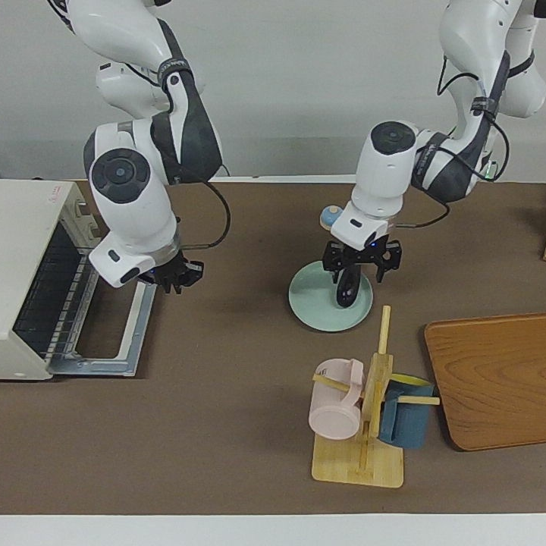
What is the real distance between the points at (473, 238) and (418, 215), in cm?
14.7
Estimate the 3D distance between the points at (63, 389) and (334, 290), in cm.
57.6
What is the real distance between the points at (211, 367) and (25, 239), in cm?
41.6
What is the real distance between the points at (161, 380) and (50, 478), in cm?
24.0
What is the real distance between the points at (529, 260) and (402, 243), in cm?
30.1
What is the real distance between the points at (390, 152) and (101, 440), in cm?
71.4
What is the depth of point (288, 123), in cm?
182.7
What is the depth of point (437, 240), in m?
1.137
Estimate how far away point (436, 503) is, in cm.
79.0
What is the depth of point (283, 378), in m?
0.924
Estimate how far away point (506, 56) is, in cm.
74.4
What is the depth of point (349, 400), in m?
0.678
